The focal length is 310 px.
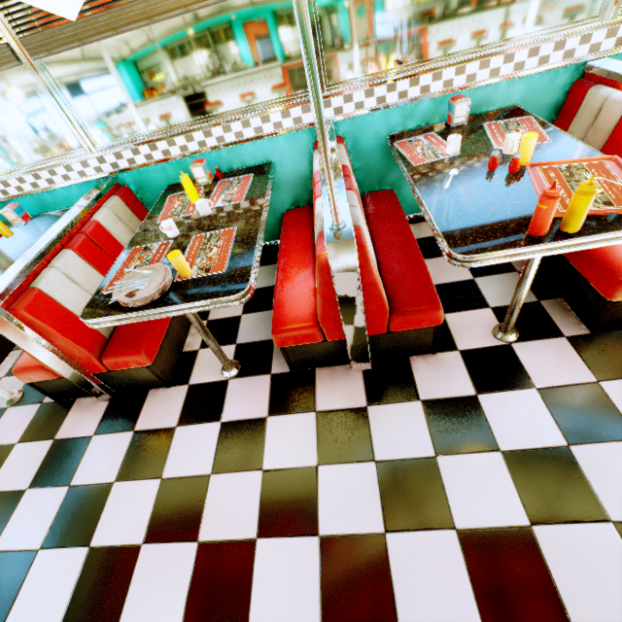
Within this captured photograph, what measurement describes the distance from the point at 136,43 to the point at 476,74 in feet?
8.10

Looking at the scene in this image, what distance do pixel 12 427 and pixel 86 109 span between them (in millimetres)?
2615

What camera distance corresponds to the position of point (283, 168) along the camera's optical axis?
2.80m

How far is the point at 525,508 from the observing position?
1.49m

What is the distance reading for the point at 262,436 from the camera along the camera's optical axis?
2.00 m

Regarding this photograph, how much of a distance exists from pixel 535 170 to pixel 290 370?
1.96m

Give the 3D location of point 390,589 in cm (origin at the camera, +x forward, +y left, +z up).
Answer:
(140, -36, -125)

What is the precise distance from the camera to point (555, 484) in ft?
5.00

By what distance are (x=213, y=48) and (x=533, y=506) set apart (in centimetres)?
340

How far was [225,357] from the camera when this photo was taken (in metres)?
2.30

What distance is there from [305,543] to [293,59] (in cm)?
309

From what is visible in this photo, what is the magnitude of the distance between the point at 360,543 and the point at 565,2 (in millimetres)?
3551

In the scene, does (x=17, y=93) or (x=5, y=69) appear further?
(x=17, y=93)

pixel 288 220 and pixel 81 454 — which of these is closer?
pixel 81 454

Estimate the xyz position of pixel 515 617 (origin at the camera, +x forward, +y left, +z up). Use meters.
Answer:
(1.26, -0.83, -1.24)

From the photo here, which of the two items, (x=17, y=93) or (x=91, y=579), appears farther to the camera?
(x=17, y=93)

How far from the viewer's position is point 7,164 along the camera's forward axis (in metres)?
2.78

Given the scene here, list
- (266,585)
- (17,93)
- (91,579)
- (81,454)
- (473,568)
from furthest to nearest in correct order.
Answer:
(17,93), (81,454), (91,579), (266,585), (473,568)

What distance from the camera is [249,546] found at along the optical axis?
162 centimetres

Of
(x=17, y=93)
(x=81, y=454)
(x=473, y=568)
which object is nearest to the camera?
(x=473, y=568)

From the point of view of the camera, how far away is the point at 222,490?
6.01 ft

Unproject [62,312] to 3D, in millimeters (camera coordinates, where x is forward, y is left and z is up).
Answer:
(2021, 1614, -9)

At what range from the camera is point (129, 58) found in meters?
2.26
